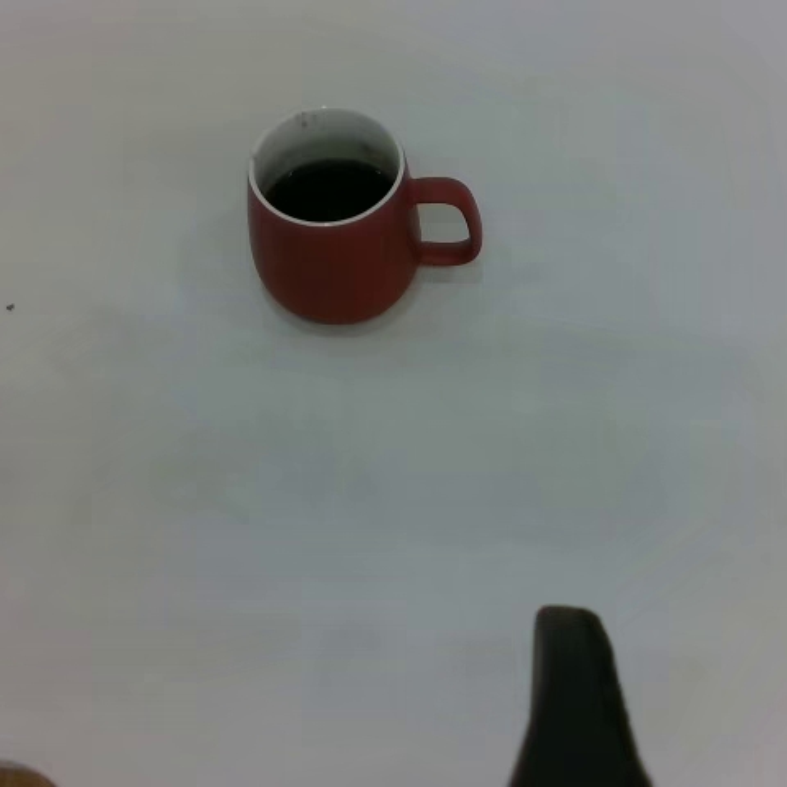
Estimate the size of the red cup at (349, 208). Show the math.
Physical size ≈ 11.2 cm
Opposite edges: (295, 114), (400, 296)
Size in the image = √((400 - 295)² + (296 - 114)²) = 210 px
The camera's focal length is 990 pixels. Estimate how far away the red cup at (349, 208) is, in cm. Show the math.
Distance from the camera = focal length × physical size / size in the image = 990 × 11.2 / 210 = 52.8 cm
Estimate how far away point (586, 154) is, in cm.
62.9
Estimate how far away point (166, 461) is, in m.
0.528
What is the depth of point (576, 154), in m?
0.629
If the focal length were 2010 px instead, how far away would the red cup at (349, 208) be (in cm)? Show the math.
Distance from the camera = focal length × physical size / size in the image = 2010 × 11.2 / 210 = 107.2 cm
